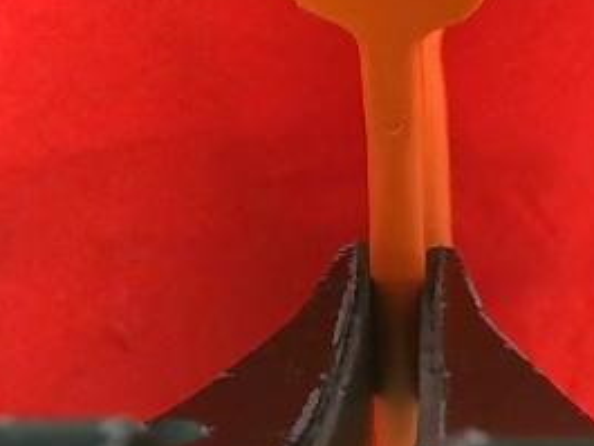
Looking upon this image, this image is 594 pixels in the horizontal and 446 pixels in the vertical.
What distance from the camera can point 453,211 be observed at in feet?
0.517

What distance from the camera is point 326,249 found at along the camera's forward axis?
158 millimetres

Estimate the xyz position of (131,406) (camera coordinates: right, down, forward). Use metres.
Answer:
(-0.029, 0.032, 0.165)

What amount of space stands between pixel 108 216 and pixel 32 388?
3.4cm

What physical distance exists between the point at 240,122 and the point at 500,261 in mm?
55

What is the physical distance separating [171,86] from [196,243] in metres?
0.027

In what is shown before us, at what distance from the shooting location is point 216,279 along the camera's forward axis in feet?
0.517

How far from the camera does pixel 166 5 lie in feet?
0.457

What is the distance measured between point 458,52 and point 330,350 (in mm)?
69

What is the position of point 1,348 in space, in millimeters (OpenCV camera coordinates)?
(-48, 20, 158)

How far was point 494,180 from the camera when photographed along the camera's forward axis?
157 millimetres

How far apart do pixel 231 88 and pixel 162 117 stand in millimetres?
12

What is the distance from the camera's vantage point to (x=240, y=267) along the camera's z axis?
0.517 feet

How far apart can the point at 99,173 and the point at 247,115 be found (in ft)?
0.083

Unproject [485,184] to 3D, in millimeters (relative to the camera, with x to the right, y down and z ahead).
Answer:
(34, -7, 157)

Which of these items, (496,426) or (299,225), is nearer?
(496,426)

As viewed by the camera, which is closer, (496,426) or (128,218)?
(496,426)

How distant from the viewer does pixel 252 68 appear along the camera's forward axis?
5.68 inches

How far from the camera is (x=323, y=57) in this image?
145 millimetres

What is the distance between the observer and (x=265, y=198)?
0.153 meters
